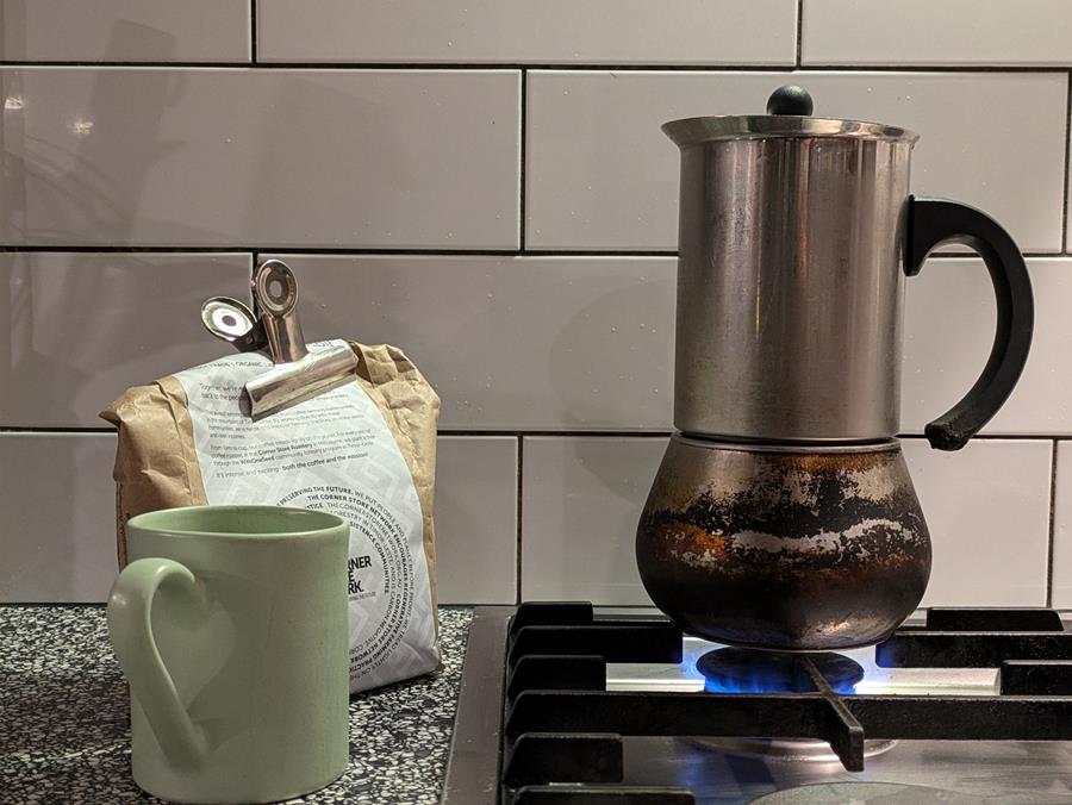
Along its longest axis, the stovetop espresso maker measures 20 centimeters.
Along its longest axis, the metal bag clip at <278, 343> measures 6 centimeters.
Along its longest axis, the pot lid measures 10 centimeters.
